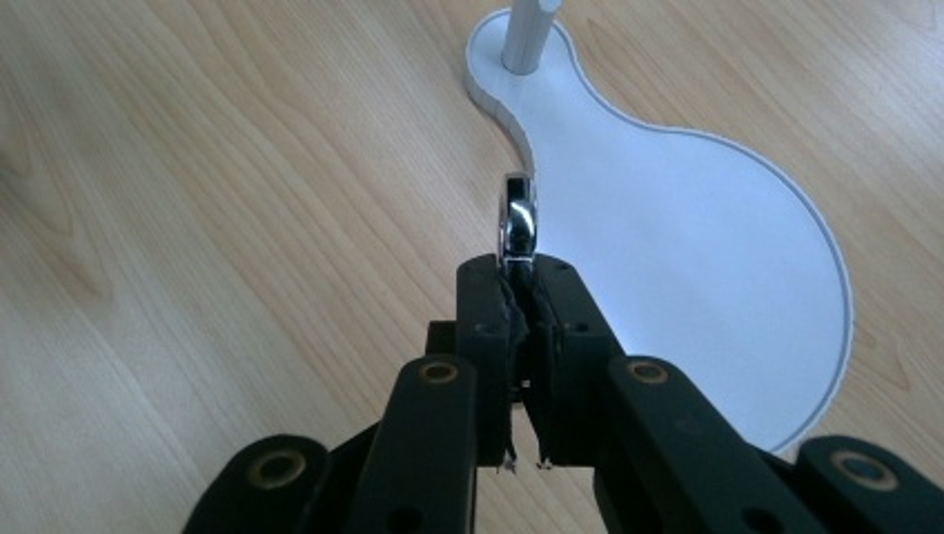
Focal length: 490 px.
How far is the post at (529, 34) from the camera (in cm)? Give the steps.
Real size: about 1.9 cm
Edges: (507, 26), (545, 40)
Size in pixels = sqrt((545 - 507)^2 + (40 - 26)^2) = 40 px
Distance from the camera = focal length * real size / size in pixels = 490 * 1.9 / 40 = 23.3 cm
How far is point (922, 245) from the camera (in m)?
0.26
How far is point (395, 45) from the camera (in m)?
0.27
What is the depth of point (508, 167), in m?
0.26
